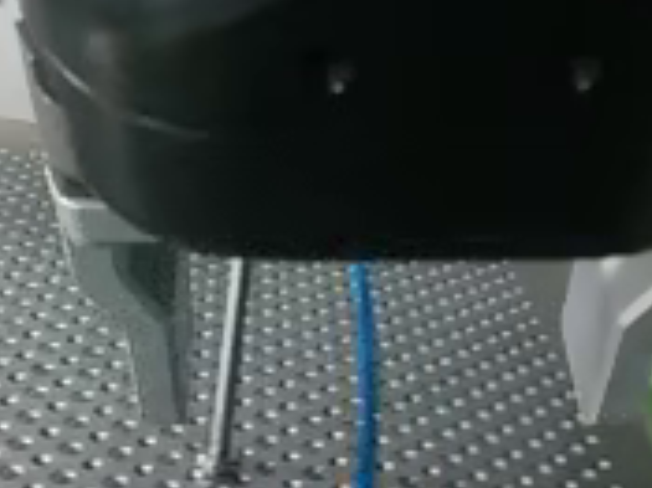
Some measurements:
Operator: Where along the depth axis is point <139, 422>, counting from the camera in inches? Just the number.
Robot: 18.5
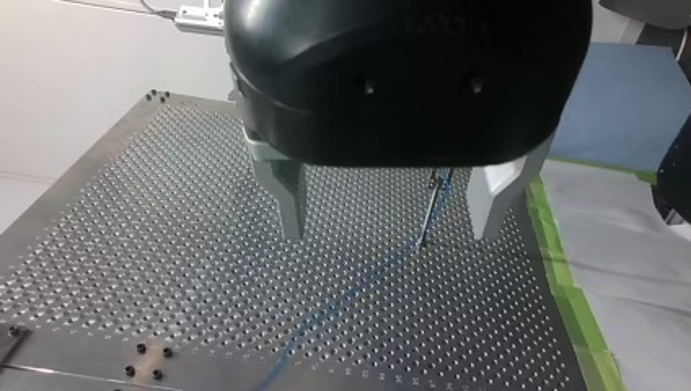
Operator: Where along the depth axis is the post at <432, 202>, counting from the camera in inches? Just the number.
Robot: 29.4
